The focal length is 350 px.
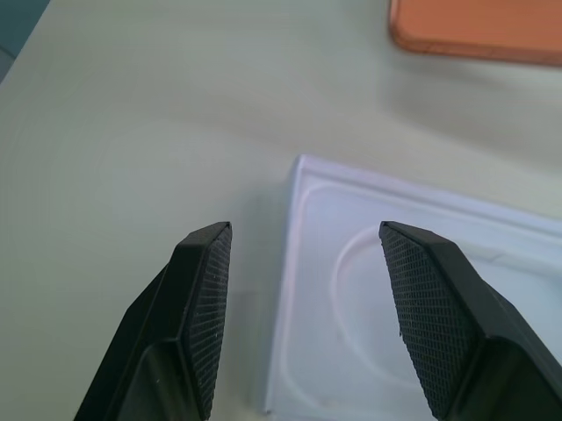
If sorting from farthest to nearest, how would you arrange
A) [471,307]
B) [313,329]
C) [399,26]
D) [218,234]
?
[399,26]
[313,329]
[218,234]
[471,307]

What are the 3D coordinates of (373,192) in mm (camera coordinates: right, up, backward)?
(43, 8, -155)

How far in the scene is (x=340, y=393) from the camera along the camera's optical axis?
11.3 cm

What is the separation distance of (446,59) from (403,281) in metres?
0.192

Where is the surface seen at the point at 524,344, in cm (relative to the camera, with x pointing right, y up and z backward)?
(4.1, -2.2, -5.6)

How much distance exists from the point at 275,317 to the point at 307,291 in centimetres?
1.6

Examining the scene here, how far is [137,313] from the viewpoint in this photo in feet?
0.207

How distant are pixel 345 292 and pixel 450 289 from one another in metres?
0.071

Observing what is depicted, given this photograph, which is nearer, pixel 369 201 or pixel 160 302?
pixel 160 302

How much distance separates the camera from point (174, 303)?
63mm

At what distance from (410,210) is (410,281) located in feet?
0.265

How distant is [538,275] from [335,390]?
0.114 m

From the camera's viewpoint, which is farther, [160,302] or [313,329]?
[313,329]

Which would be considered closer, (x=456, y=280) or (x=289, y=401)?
(x=456, y=280)

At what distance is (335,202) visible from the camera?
14.8 cm

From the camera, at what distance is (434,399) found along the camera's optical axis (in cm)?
6.9

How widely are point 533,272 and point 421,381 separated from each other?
4.71 inches

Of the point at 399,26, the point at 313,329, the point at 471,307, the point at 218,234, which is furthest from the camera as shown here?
the point at 399,26

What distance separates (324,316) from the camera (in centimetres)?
12.7

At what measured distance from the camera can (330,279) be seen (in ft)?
0.438

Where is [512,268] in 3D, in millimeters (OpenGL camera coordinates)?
(107, -27, -155)

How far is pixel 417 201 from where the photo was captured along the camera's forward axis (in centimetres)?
15.8

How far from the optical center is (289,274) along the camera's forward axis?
130 millimetres
